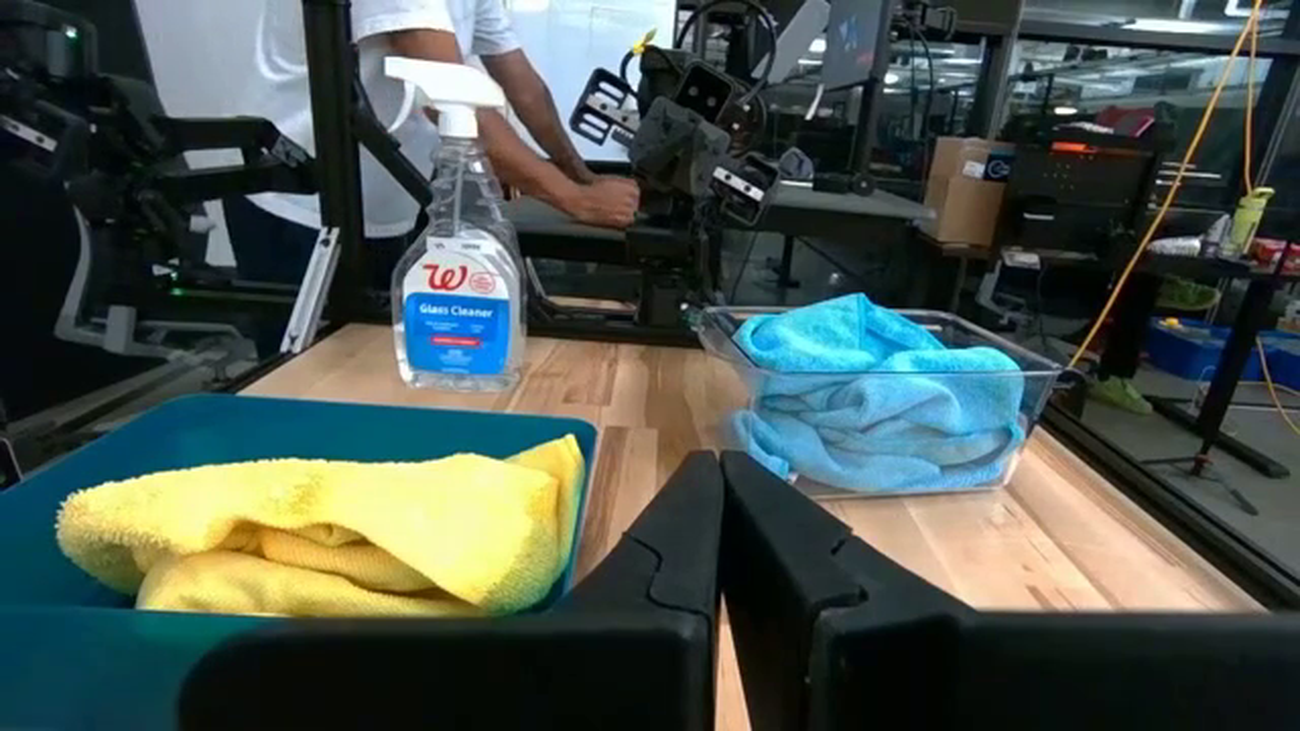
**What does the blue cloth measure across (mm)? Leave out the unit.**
194

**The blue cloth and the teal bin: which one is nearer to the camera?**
teal bin

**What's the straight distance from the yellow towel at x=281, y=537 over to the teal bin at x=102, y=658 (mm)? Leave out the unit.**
67

